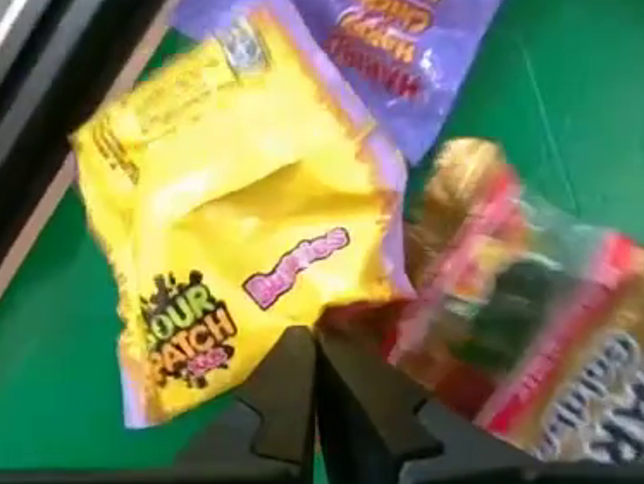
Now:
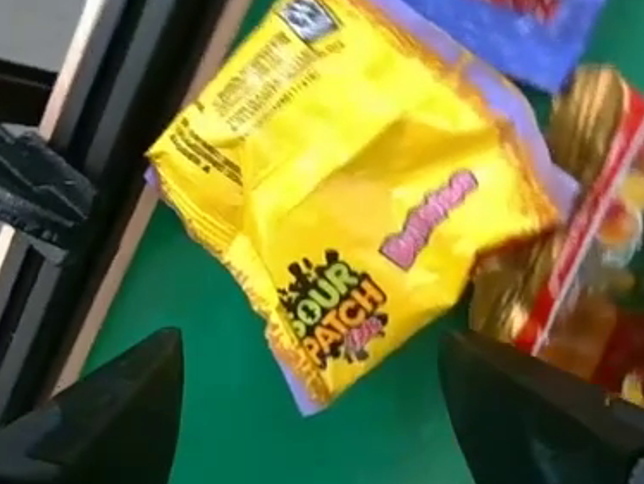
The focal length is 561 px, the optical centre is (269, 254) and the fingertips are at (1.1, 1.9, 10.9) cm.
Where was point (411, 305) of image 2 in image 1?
[258, 344]
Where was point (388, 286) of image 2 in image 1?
[241, 321]
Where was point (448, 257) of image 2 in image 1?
[304, 306]
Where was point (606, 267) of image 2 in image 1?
[452, 318]
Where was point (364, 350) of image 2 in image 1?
[204, 378]
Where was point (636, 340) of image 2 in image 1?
[462, 389]
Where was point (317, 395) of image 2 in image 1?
[149, 411]
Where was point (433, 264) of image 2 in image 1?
[289, 310]
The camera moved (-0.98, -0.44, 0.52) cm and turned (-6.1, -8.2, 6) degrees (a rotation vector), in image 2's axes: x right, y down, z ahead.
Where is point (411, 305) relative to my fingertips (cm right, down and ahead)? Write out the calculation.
Match in image 1: (258, 344)
Lens distortion: small
With the camera's turn undone = (258, 344) rotated by (6.1, 8.2, -6) degrees = (345, 280)
Shift in x = 345 − 411 = -66 px
Pixels from centre = 345 − 269 = 76 px
Depth = (focal length × move right − pixels from centre × move ahead) / shift = (561 × (-0.98) − 76 × 0.52) / (-66) = (-549.78 − 39.52) / (-66) = -589.3 / (-66) = 8.9 cm
Right of the camera = (x − centre x) × depth / focal length = (411 − 269) × 8.9 / 561 = 2.3 cm
Down from the camera = (y − centre y) × depth / focal length = (305 − 254) × 8.9 / 561 = 0.8 cm
Offset = (right, down, depth) − fingertips = (2.3, 0.8, 8.9) − (1.1, 1.9, 10.9) = (1.2, -1.1, -2.0) cm
Between the fingers? maybe
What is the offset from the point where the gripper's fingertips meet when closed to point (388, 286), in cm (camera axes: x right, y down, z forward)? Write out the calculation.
Match in image 1: (241, 321)
Lens distortion: small
With the camera's turn undone = (241, 321) rotated by (6.1, 8.2, -6) degrees = (325, 259)
Shift in x = 325 − 388 = -63 px
Pixels from centre = 325 − 269 = 56 px
Depth = (focal length × move right − pixels from centre × move ahead) / shift = (561 × (-0.98) − 56 × 0.52) / (-63) = (-549.78 − 29.12) / (-63) = -578.9 / (-63) = 9.2 cm
Right of the camera = (x − centre x) × depth / focal length = (388 − 269) × 9.2 / 561 = 2.0 cm
Down from the camera = (y − centre y) × depth / focal length = (286 − 254) × 9.2 / 561 = 0.5 cm
Offset = (right, down, depth) − fingertips = (2.0, 0.5, 9.2) − (1.1, 1.9, 10.9) = (0.9, -1.4, -1.7) cm
Between the fingers? no
